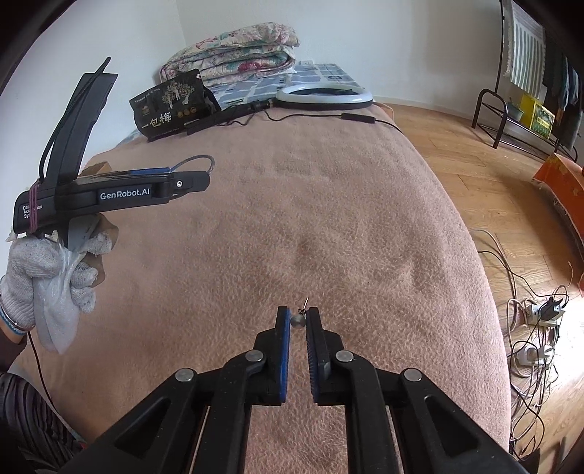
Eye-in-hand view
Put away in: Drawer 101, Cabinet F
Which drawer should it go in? Drawer 101
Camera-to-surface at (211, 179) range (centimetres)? 29.9 cm
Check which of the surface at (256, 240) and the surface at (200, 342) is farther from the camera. the surface at (256, 240)
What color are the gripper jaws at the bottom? Black
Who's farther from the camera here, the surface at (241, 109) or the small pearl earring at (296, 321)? the surface at (241, 109)
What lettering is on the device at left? GenRobot.AI
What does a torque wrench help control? How tightly a bolt is turned
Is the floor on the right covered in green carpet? No, it's light brown wood
